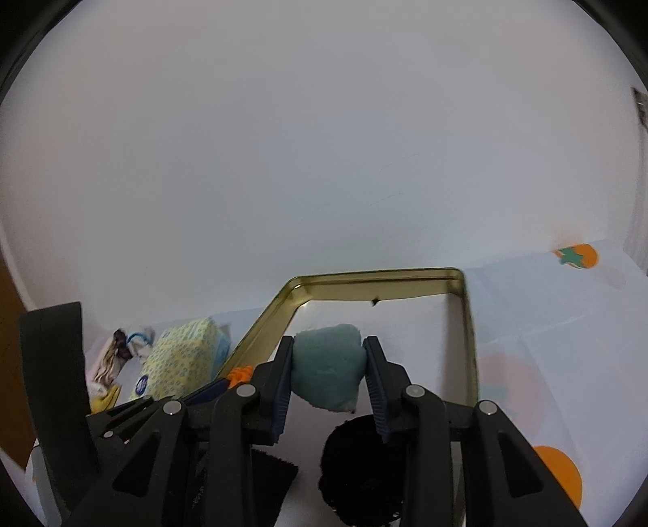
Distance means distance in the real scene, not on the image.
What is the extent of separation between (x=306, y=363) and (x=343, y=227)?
19.5cm

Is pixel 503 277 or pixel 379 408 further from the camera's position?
pixel 503 277

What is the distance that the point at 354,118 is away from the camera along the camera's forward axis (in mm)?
206

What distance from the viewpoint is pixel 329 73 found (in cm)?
18.2

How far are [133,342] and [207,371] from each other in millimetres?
240

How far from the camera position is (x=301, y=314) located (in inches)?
11.69

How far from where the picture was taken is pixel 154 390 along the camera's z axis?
7.48 inches

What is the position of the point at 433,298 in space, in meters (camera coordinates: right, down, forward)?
(0.117, 0.025, 0.256)

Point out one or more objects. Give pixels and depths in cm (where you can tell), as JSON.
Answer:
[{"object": "black cloth", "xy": [271, 472]}, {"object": "light blue soft pouch", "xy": [326, 373], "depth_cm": 9.9}]

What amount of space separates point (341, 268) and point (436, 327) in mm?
135

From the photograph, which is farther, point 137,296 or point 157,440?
point 137,296

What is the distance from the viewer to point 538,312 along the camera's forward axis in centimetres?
19.7

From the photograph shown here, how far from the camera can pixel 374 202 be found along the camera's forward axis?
0.252 meters

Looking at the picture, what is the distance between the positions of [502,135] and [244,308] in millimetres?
416

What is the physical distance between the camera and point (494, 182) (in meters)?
0.217

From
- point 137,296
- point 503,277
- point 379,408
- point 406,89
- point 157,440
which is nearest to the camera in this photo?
point 157,440

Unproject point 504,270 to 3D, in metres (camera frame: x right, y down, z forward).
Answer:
(0.226, -0.007, 0.259)

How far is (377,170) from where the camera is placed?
9.16 inches
